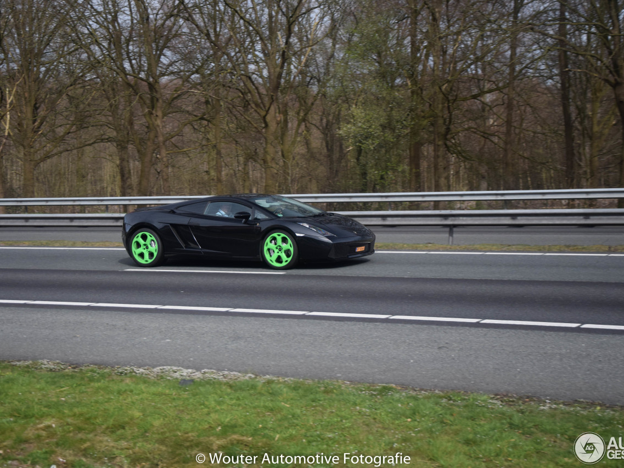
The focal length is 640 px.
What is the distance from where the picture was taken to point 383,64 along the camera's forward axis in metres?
25.5

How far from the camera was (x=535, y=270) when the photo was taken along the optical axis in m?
10.6

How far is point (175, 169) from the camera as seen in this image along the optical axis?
3902 cm

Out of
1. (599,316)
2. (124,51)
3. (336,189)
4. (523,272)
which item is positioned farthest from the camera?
(124,51)

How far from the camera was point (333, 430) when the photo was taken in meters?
3.94

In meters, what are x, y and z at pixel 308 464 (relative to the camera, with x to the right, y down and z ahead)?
(-0.02, 1.26, 3.51)

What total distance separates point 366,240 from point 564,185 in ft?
50.1

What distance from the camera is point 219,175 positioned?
33.8 m

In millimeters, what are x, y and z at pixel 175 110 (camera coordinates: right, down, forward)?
(-6693, -6100, 31539)

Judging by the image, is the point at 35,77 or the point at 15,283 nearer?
the point at 15,283

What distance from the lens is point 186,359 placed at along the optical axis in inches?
237

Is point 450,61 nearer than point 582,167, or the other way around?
point 450,61

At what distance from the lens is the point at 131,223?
40.2 feet

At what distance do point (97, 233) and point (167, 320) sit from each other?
42.2ft

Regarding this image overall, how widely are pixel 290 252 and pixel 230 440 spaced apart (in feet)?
24.3

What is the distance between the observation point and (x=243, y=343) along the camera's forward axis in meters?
6.58

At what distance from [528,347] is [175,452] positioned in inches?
150

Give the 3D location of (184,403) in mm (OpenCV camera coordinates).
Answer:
(-887, 1181, 4469)

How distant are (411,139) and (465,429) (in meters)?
23.4

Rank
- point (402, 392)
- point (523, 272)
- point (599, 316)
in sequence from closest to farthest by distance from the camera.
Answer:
point (402, 392), point (599, 316), point (523, 272)

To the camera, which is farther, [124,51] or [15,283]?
[124,51]

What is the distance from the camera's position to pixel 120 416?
13.8ft

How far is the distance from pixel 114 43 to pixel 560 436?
27895 mm
